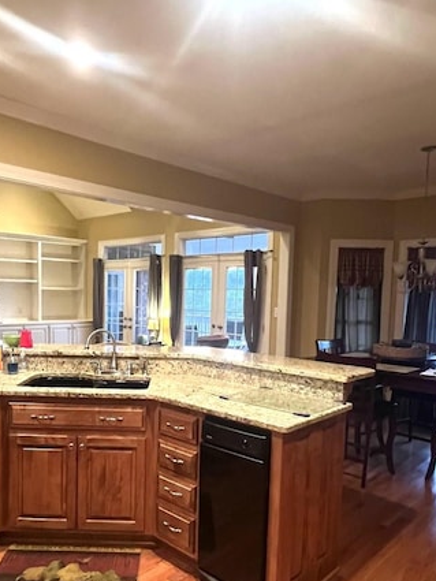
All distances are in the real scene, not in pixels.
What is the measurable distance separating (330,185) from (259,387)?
11.7ft

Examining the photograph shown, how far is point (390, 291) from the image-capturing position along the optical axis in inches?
244

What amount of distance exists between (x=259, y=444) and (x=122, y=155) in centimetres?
282

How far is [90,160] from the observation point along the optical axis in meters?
3.82

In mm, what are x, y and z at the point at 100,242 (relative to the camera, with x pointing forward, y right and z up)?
(8264, -2066, 799)

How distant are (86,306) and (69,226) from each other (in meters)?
1.44

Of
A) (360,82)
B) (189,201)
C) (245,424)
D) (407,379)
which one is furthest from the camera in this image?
(189,201)

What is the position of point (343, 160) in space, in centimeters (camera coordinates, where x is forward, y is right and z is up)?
(484, 115, 120)

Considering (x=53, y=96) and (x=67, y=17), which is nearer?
(x=67, y=17)

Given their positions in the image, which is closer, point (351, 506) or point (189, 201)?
point (351, 506)

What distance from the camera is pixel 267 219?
5.86 meters

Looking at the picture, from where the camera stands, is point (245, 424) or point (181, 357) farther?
point (181, 357)

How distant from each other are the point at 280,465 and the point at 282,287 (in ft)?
14.1

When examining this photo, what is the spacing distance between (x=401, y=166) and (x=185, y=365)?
3.13 metres

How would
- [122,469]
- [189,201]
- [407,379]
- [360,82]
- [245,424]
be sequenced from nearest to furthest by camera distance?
[245,424] → [122,469] → [360,82] → [407,379] → [189,201]

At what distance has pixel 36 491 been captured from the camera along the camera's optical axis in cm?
257

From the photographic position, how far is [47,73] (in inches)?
115

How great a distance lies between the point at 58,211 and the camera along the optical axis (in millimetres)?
8125

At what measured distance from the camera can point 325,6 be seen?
2.34m

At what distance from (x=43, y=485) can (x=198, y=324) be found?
493 cm

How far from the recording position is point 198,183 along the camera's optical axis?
192 inches

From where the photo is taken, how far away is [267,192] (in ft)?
19.2

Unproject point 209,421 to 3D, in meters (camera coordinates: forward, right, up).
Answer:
(2.39, -0.05, -0.67)
